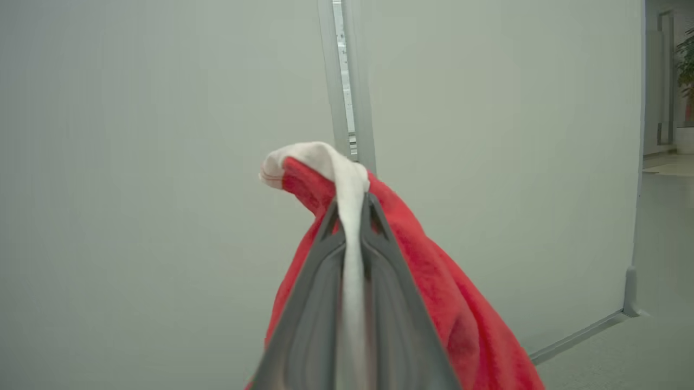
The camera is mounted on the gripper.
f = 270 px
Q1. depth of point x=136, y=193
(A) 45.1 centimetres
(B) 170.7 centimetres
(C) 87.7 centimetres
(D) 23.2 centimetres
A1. A

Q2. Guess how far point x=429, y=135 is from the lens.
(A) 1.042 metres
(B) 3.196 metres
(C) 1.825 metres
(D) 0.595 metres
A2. D

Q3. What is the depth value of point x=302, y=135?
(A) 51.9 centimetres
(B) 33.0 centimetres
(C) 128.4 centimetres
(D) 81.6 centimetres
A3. A

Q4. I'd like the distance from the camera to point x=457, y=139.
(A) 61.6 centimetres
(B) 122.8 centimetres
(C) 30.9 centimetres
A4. A

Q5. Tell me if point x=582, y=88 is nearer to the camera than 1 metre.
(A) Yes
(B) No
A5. A

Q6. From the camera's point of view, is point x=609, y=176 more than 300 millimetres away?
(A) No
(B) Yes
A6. B

